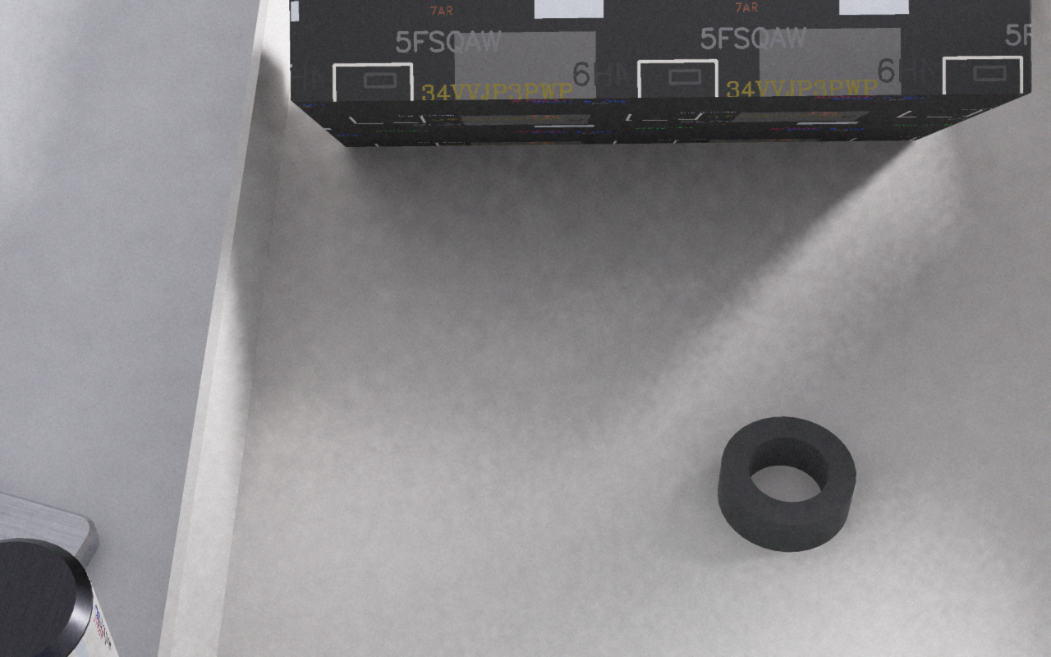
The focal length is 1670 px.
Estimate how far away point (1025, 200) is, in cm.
79.4
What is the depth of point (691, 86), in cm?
63.6
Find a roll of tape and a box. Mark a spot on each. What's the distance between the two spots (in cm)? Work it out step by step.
Roll of tape: pixel (779, 516), depth ≈ 65.2 cm
Box: pixel (652, 69), depth ≈ 63.6 cm
Offset across the image ≈ 18.0 cm
Depth offset = 65.2 - 63.6 = 1.6 cm
Total distance = √(offset across the image² + depth offset²) = √(18.0² + 1.6²) = 18.1 cm
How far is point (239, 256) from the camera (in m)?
0.69
